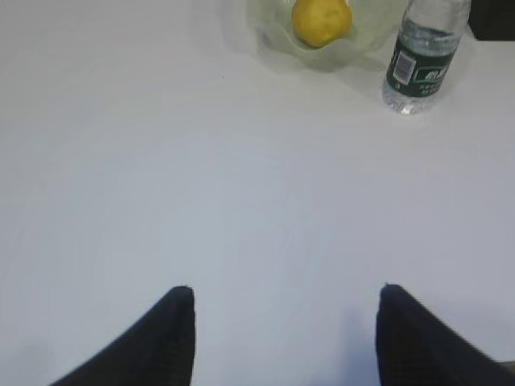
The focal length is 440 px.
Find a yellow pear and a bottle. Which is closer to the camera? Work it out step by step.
Yellow pear: at (322, 21), depth ≈ 52.4 cm
Bottle: at (433, 24), depth ≈ 41.4 cm
Depths: 41.4 < 52.4
Closer to the camera: bottle
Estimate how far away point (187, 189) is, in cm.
43.0
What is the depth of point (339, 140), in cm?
47.6
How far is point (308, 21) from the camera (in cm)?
53.0
